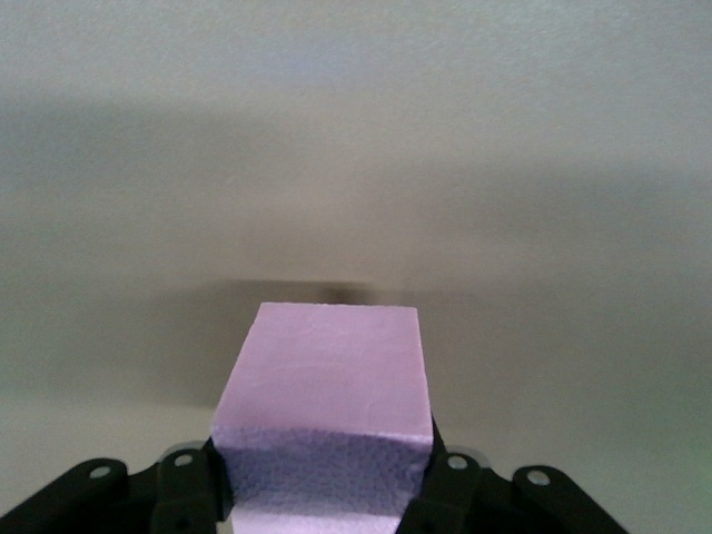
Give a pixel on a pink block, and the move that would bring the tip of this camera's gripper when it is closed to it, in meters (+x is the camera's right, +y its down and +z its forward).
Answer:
[324, 401], offset (0.001, -0.027, -0.047)

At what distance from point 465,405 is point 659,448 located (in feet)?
0.39

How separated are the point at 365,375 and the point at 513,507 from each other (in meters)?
0.05

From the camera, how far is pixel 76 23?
5.94 inches

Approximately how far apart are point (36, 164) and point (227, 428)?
0.14 metres

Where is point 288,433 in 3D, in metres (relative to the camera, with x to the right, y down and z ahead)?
(-0.018, 0.042, 0.111)

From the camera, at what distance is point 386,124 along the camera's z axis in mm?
167

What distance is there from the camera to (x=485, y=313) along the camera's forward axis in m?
0.20

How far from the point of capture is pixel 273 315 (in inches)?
5.91

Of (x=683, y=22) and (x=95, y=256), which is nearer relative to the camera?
(x=683, y=22)

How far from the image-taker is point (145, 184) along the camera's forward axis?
17.5 centimetres

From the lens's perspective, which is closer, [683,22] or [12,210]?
[683,22]

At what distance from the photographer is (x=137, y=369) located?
8.44 inches

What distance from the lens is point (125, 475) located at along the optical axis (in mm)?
108

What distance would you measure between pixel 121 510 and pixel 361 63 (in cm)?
15.6

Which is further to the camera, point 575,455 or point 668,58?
point 575,455

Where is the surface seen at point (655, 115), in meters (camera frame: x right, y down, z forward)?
(0.116, -0.061, 0.167)

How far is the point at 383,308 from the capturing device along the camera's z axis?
153 millimetres
